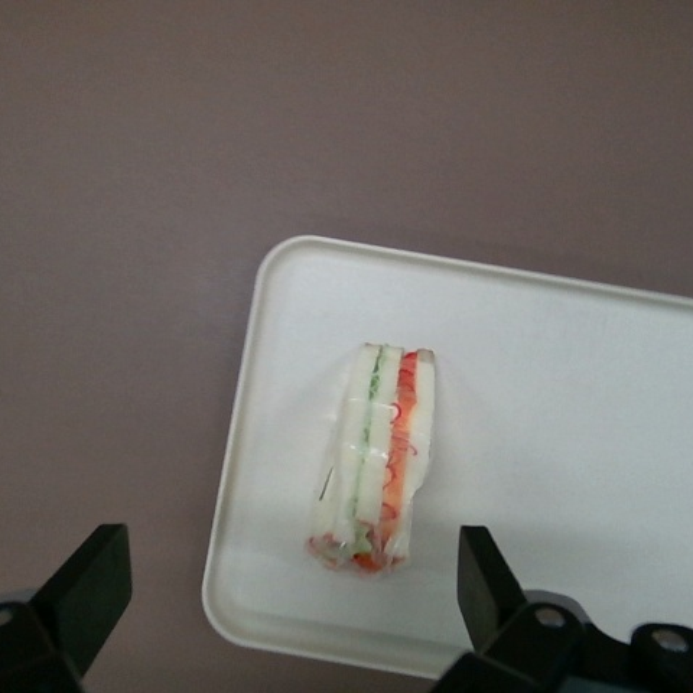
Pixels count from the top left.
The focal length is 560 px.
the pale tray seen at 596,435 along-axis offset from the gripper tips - 20 cm
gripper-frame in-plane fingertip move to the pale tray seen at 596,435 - 18 cm to the right, 3 cm down
